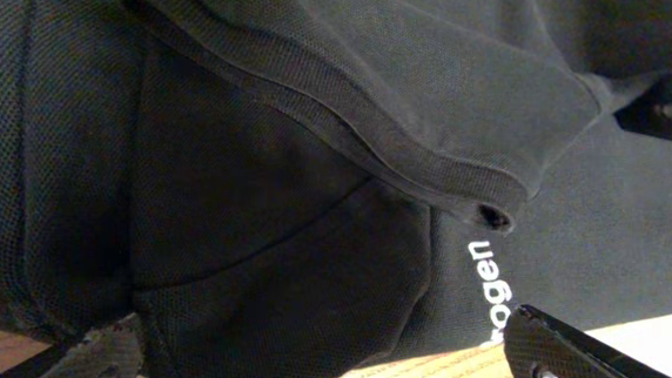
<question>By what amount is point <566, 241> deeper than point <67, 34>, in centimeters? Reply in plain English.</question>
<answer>Depth-wise, point <566, 241> exceeds point <67, 34> by 7.7 cm.</answer>
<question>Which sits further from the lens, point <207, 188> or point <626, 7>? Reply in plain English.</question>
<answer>When point <626, 7> and point <207, 188> are compared by camera distance, the farther is point <626, 7>.</answer>
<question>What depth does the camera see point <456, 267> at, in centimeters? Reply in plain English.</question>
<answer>The camera sees point <456, 267> at a depth of 13.8 cm.</answer>
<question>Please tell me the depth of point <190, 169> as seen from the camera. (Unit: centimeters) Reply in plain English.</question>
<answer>The distance from the camera to point <190, 169> is 10.6 cm.</answer>
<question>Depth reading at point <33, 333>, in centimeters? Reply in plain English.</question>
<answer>The z-distance from the camera to point <33, 333> is 8.4 cm.</answer>
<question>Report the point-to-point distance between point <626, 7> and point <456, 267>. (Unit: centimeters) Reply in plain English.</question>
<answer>The actual distance between point <626, 7> and point <456, 267> is close to 18.8 cm.</answer>
